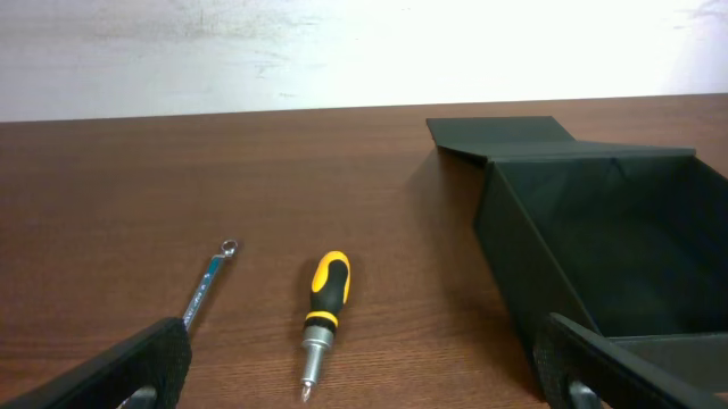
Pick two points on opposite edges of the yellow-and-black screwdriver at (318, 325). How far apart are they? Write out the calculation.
Real size ~ 2.3 cm
Endpoints: (305, 323), (336, 329)
Size in pixels = sqrt((336 - 305)**2 + (329 - 323)**2) = 32 px
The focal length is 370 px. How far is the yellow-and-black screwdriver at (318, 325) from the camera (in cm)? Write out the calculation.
Depth = focal length * real size / size in pixels = 370 * 2.3 / 32 = 26.6 cm
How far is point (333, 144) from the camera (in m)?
0.508
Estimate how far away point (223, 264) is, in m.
0.341
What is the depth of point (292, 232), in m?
0.374
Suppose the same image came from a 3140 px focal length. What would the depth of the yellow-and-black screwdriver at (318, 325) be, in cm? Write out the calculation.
Depth = focal length * real size / size in pixels = 3140 * 2.3 / 32 = 225.7 cm
